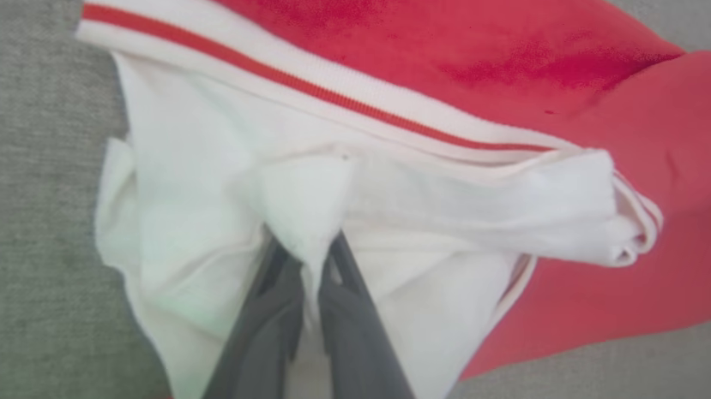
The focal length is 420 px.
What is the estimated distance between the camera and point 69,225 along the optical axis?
0.330 ft

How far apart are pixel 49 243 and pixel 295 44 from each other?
0.282 feet

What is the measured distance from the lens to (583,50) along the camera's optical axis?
18.2cm

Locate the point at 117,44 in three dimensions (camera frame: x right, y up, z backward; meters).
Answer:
(-0.062, 0.040, -0.104)

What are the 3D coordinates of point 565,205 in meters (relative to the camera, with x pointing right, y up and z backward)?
(0.058, -0.002, -0.119)

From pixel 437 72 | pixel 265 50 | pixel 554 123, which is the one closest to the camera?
pixel 265 50

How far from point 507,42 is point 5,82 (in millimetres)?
161

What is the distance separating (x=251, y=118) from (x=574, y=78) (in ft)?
0.464

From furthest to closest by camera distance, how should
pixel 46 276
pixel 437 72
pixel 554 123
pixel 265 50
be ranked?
1. pixel 554 123
2. pixel 437 72
3. pixel 265 50
4. pixel 46 276

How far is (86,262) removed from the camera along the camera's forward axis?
4.01 inches

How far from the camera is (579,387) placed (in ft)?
0.598

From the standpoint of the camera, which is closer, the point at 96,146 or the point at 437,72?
the point at 96,146

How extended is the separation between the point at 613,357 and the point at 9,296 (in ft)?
0.744

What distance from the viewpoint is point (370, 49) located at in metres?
0.138

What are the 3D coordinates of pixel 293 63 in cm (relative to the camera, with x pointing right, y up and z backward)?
(-1.8, 4.1, -12.4)

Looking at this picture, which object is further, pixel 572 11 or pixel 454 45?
pixel 572 11

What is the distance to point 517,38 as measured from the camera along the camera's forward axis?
164 mm

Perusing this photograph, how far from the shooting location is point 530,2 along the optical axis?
16.8cm

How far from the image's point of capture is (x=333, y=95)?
0.419 feet

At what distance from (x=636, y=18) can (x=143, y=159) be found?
24.5cm

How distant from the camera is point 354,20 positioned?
136 millimetres

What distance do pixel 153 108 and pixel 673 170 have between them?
0.216 meters
